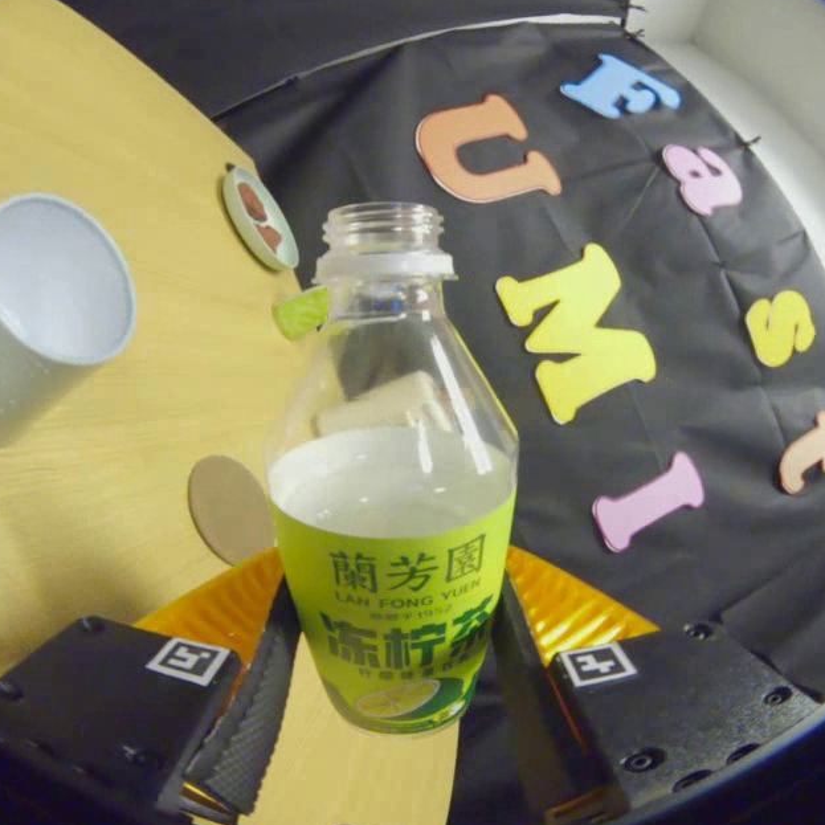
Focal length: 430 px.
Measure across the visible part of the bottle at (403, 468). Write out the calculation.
Actual span ~ 5.8 cm
Endpoints: (267, 459), (515, 476)
Span in pixels = sqrt((515 - 267)**2 + (476 - 459)**2) = 249 px
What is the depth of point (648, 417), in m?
0.81
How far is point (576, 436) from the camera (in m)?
0.82
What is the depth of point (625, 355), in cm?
81.4
